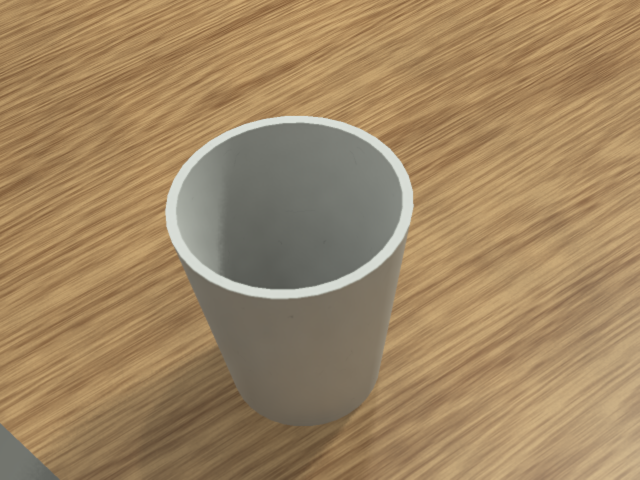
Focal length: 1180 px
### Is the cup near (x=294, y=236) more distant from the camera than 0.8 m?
no

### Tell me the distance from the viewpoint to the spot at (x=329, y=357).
Looking through the camera, the spot at (x=329, y=357) is about 0.35 m away.

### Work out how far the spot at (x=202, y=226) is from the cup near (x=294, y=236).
Going straight from the spot at (x=202, y=226) to the cup near (x=294, y=236) covers 0.04 m.

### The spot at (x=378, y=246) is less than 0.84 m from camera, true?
yes

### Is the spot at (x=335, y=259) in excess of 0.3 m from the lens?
yes

